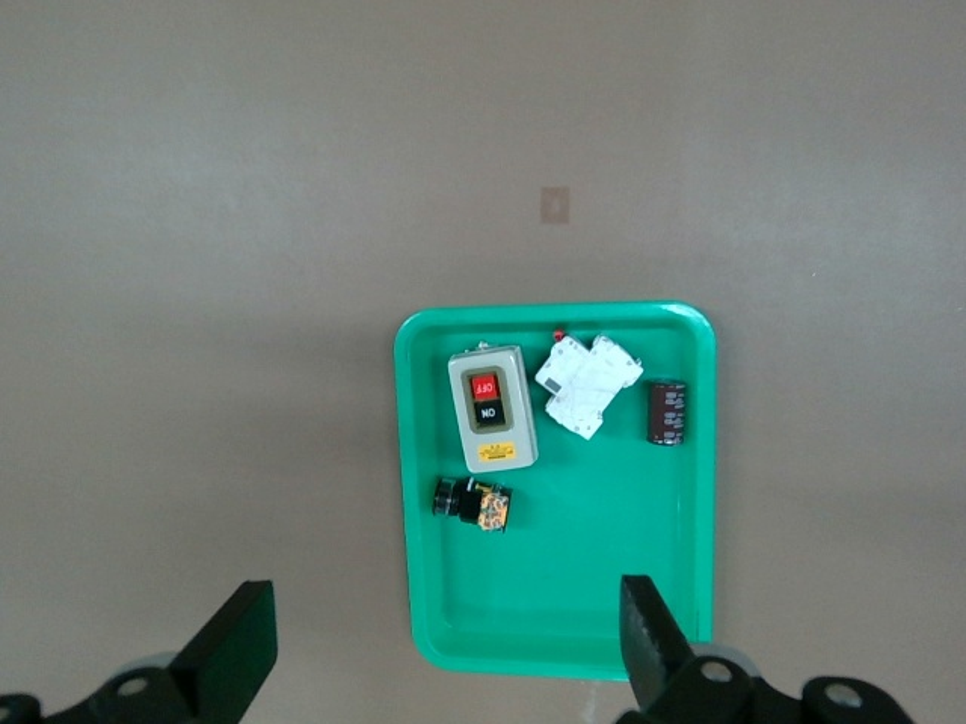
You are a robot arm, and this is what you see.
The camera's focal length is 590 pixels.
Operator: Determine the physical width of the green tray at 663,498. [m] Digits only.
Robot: 0.261
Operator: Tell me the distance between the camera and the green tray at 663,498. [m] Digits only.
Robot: 0.503
